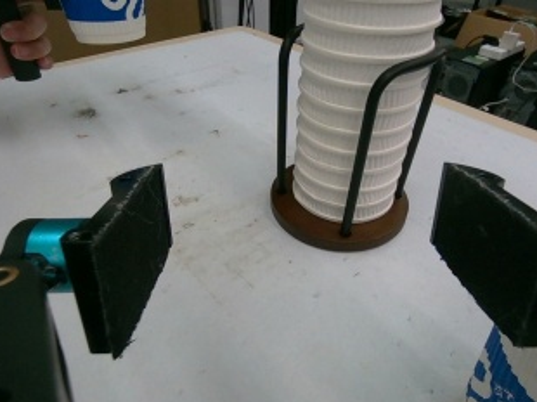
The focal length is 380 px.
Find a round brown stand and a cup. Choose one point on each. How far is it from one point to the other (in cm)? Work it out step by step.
Round brown stand: at (316, 231), depth: about 26.4 cm
Cup: at (104, 21), depth: about 28.8 cm
Difference across the image: about 22.6 cm
Depth difference = 28.8 - 26.4 = 2.4 cm
Distance = sqrt(difference across the image^2 + depth difference^2) = sqrt(22.6^2 + 2.4^2) = 22.7 cm
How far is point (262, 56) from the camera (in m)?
0.583
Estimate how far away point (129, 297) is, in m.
0.079
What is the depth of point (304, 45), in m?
0.223
